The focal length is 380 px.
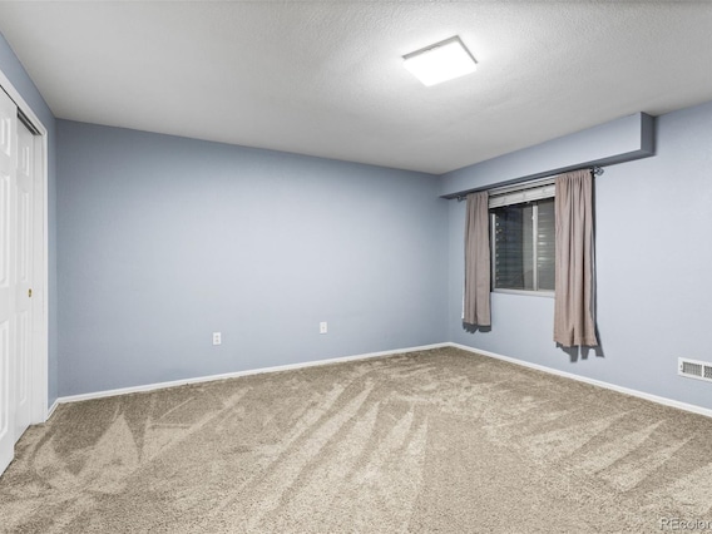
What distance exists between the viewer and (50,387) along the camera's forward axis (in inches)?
115

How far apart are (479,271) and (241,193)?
3.09 meters

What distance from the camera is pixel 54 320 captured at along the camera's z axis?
3051mm

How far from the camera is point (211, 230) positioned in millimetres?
3788

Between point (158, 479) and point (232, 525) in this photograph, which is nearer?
point (232, 525)

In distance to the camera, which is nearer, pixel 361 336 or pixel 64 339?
pixel 64 339

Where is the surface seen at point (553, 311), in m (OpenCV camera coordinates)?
(2.12, 0.48, 4.19)

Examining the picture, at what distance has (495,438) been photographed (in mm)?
2583

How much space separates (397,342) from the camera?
5.03 meters

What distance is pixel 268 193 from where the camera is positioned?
13.5 ft

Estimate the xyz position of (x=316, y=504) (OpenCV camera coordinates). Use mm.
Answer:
(-193, 1144, 1818)

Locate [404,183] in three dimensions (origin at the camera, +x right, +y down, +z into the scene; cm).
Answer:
(64, -113, 514)

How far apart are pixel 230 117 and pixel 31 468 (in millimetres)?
2773

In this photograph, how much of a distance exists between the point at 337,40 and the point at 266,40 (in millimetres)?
403

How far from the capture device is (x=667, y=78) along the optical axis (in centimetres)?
265

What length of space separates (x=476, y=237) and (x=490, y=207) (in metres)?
0.42

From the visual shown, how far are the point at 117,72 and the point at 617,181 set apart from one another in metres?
4.21

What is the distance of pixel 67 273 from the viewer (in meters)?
3.16

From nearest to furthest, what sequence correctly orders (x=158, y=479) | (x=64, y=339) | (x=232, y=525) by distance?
(x=232, y=525) < (x=158, y=479) < (x=64, y=339)

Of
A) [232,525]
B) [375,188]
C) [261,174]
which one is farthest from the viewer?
[375,188]

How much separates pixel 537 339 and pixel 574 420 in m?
1.53

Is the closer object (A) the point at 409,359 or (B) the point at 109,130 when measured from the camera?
(B) the point at 109,130

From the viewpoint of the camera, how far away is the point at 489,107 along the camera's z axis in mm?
3075
